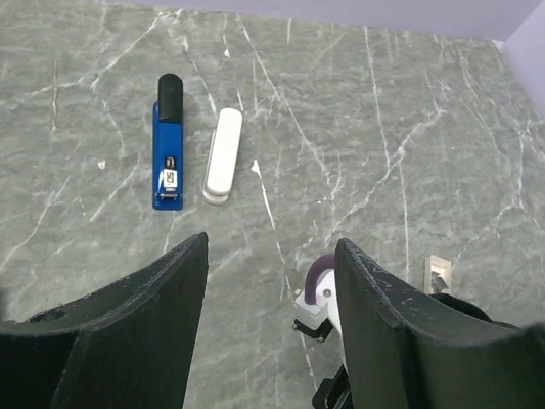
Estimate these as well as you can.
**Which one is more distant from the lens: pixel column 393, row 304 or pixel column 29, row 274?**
Pixel column 29, row 274

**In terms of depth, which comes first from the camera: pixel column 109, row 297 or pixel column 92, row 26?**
Pixel column 109, row 297

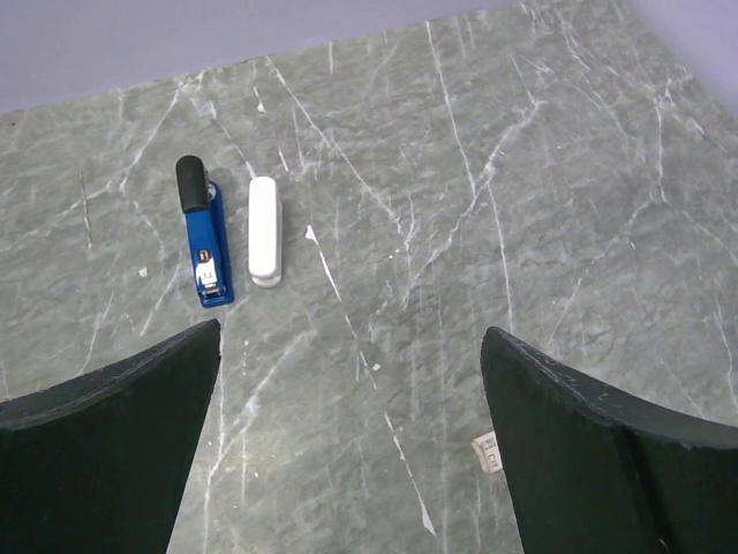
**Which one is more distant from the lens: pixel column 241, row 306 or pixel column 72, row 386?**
Pixel column 241, row 306

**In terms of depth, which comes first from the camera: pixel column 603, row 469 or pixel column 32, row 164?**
Pixel column 603, row 469

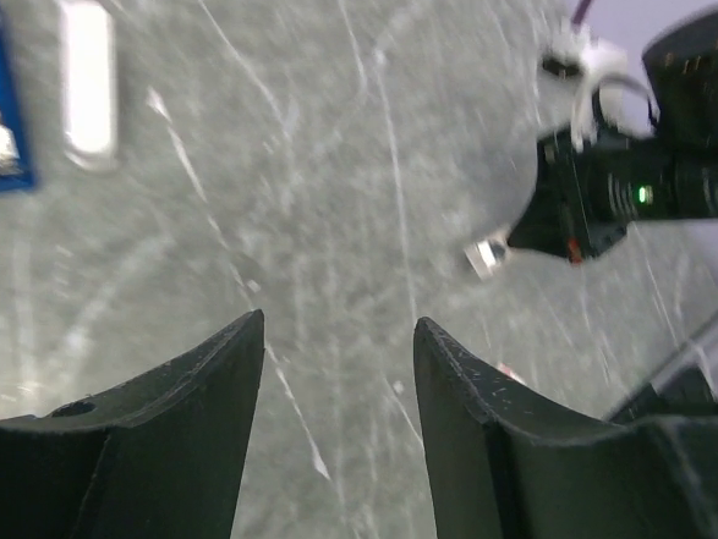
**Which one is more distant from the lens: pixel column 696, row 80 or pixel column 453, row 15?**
Pixel column 453, row 15

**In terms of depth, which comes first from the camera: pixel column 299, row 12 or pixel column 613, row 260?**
Pixel column 299, row 12

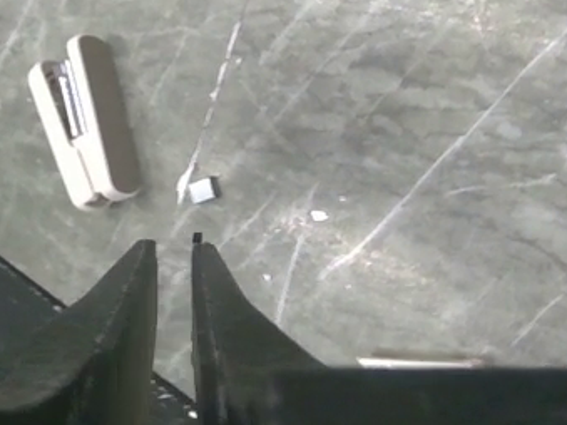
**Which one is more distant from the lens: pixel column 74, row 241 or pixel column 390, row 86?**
Pixel column 74, row 241

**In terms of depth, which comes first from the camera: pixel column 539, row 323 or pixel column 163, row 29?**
Pixel column 539, row 323

